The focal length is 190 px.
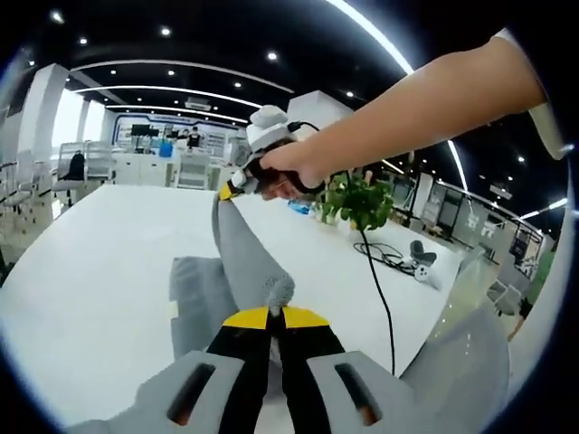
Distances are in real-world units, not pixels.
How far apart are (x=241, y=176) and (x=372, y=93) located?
3896mm

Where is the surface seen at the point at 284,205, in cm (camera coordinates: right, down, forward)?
(0.6, -9.3, 118.8)

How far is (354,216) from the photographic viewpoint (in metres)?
0.798

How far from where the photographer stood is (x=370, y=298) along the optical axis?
1.397 ft

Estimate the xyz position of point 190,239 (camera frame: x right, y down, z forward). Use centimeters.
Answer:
(-26.4, 5.2, 50.0)

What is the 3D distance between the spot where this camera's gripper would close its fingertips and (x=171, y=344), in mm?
208

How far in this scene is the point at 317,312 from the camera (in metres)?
0.349

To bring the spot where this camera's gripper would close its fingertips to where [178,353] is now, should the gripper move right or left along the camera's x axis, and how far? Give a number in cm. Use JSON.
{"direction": "left", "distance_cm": 13.9}

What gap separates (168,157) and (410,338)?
11.890 ft

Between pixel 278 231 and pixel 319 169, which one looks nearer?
pixel 319 169

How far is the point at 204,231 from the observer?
22.56 inches

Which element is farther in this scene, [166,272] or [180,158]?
[180,158]

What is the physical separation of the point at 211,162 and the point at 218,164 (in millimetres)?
125

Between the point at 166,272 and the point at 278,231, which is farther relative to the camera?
the point at 278,231

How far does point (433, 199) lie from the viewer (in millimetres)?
5204

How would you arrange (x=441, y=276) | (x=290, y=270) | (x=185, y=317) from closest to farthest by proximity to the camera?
(x=185, y=317) → (x=290, y=270) → (x=441, y=276)

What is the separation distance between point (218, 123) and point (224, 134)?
0.549 meters

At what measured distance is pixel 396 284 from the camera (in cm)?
52.3

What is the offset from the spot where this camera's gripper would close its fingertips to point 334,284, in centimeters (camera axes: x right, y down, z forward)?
(13.3, 11.3, 34.0)

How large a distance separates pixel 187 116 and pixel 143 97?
1.923 meters

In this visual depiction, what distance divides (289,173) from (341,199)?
1.925 feet

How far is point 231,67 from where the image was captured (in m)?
2.848

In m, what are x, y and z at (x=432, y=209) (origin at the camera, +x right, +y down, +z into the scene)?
(5.259, -0.406, 5.259)

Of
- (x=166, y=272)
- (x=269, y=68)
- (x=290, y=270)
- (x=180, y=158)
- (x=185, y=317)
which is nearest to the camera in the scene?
(x=185, y=317)

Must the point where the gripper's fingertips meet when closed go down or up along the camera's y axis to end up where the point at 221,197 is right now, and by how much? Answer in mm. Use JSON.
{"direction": "up", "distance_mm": 95}

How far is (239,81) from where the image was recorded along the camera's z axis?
141.39 inches

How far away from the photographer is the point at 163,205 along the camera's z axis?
68.2 centimetres
